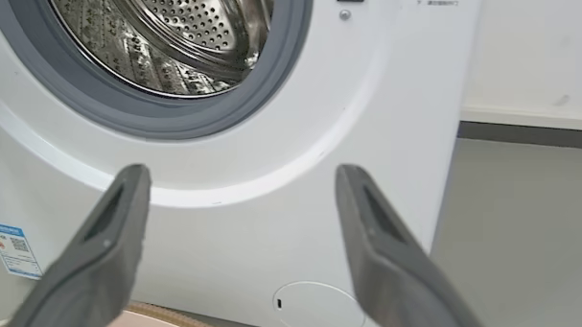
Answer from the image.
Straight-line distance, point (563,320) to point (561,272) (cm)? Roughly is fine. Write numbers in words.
nine centimetres
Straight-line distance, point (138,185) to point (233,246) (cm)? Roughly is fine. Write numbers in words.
forty-eight centimetres
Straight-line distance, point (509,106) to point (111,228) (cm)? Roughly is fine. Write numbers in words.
one hundred seven centimetres
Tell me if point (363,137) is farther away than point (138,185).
yep
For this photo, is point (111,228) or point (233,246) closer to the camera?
point (111,228)
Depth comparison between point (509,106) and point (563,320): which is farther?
point (509,106)
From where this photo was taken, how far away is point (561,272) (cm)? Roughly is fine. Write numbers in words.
seventy-nine centimetres
